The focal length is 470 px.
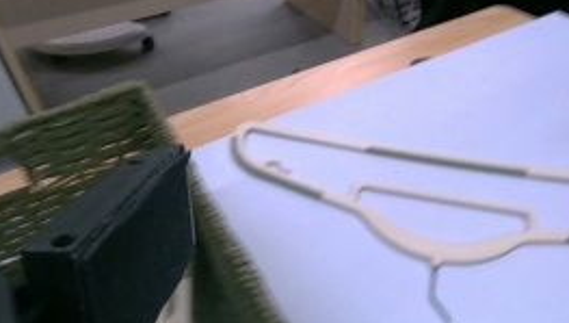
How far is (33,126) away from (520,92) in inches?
18.68

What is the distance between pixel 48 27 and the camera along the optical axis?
1.33 m

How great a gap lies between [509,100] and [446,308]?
0.933 ft

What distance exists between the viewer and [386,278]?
34.2cm

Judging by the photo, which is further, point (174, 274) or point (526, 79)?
point (526, 79)

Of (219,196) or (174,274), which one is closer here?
(174,274)

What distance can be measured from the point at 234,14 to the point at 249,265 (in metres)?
2.10

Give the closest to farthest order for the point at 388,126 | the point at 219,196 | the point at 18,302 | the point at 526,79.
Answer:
1. the point at 18,302
2. the point at 219,196
3. the point at 388,126
4. the point at 526,79

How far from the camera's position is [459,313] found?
1.037ft

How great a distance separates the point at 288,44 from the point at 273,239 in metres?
1.63

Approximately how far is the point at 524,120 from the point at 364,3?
4.707 feet

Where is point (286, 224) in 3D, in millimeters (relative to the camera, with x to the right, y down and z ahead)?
(3, 51, 390)

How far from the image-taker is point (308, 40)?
1.94m

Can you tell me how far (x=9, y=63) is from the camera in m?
1.33

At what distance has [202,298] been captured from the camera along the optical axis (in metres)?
0.33

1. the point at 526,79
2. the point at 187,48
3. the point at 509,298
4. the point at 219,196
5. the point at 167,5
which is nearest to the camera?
the point at 509,298

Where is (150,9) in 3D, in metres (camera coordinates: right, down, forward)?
(-0.398, -0.456, 1.439)

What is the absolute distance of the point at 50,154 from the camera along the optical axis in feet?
1.10

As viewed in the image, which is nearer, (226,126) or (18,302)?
(18,302)

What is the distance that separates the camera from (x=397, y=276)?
34.2cm

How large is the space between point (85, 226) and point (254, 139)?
0.41 metres

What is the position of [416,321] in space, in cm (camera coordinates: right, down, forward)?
(9.0, 10.9, 31.5)

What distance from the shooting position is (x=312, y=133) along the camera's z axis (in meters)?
0.47
